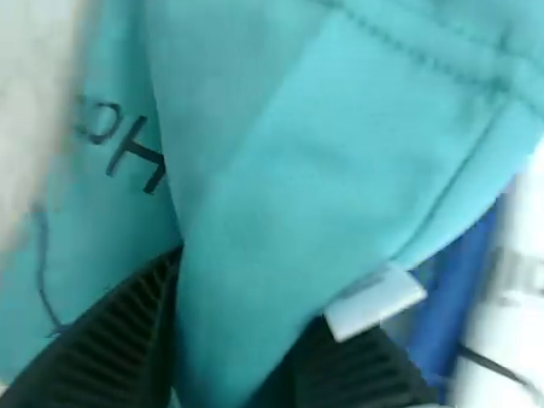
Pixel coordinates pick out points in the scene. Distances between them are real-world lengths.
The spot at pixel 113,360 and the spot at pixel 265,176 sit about 4.6 centimeters from each other.
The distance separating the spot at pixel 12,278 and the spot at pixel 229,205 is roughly 11.1 centimeters.
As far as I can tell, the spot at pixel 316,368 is 9.5 centimeters from the camera.
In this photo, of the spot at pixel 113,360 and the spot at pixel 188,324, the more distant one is the spot at pixel 188,324.
